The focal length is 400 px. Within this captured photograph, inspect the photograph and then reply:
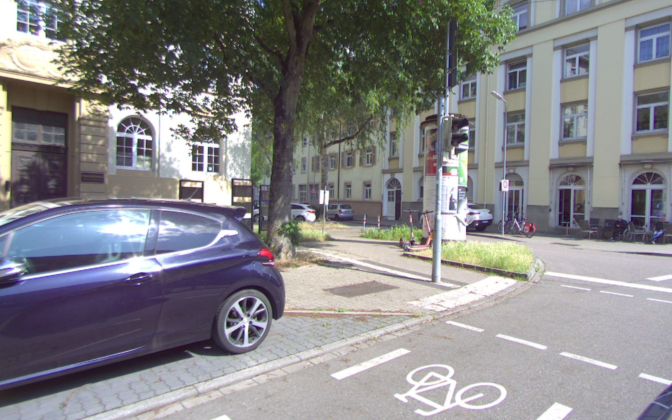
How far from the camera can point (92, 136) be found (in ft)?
53.5

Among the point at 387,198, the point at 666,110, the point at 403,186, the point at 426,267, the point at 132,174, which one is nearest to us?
the point at 426,267

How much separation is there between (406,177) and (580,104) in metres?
13.0

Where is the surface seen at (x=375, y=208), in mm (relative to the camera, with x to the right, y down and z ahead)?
(3608, -140, 36392)

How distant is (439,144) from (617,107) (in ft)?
61.7

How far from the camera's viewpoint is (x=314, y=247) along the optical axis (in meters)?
11.6

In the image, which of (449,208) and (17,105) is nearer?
(449,208)

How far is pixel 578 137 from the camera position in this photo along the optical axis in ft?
73.2

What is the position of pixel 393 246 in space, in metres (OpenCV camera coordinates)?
(1.83, 1.12, 12.62)

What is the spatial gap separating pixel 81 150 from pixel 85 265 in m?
15.7

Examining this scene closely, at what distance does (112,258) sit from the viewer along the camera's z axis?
3226mm

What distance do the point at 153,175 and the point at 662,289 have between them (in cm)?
1838

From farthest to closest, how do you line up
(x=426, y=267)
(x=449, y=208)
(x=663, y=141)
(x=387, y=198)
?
(x=387, y=198)
(x=663, y=141)
(x=449, y=208)
(x=426, y=267)

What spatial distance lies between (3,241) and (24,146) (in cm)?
1625

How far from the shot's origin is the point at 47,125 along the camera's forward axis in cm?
1615

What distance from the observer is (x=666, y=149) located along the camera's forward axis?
1920 cm

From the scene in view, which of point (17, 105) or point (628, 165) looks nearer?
point (17, 105)

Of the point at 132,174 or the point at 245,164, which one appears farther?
the point at 245,164

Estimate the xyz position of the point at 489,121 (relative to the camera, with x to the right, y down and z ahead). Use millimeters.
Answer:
(10323, -5723, 26484)

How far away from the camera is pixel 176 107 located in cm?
1109

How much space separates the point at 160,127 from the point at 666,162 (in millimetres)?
24198

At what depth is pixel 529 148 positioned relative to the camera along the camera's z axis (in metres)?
24.5

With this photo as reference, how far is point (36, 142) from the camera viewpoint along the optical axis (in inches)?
626
